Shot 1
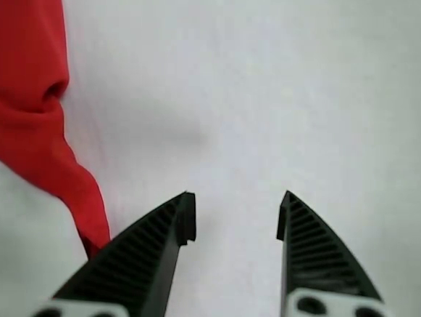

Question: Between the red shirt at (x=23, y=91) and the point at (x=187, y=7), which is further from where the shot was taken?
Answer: the point at (x=187, y=7)

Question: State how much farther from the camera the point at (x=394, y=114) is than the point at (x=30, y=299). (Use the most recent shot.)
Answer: 0.029 m

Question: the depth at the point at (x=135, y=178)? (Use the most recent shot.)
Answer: 0.172 m

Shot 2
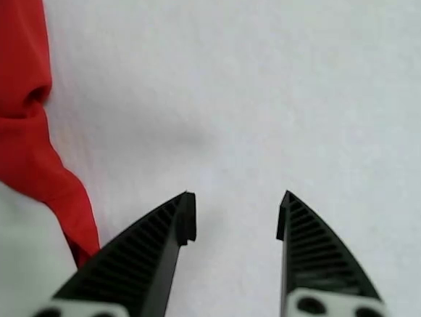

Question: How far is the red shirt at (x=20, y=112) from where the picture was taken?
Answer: 0.133 m

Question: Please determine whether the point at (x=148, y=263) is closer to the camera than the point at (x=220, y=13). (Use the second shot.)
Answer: yes

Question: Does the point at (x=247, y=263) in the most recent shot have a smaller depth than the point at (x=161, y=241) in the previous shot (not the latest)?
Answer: no

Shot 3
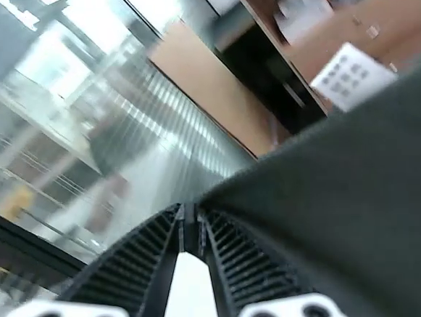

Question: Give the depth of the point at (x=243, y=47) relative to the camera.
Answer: 2.488 m

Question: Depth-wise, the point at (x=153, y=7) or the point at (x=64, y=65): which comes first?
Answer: the point at (x=64, y=65)

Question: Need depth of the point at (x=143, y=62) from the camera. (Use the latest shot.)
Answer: 1.687 m

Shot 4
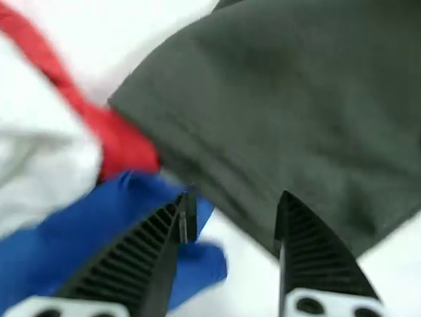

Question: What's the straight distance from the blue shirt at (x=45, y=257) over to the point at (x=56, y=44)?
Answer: 0.108 m

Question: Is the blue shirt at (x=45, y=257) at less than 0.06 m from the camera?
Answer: no

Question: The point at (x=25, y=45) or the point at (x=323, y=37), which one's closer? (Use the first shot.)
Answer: the point at (x=25, y=45)

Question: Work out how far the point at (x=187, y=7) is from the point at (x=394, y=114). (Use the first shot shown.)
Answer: 0.112 m

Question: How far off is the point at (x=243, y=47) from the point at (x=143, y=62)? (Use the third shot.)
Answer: 1.057 m

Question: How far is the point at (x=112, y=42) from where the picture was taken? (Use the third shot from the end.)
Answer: 0.156 m

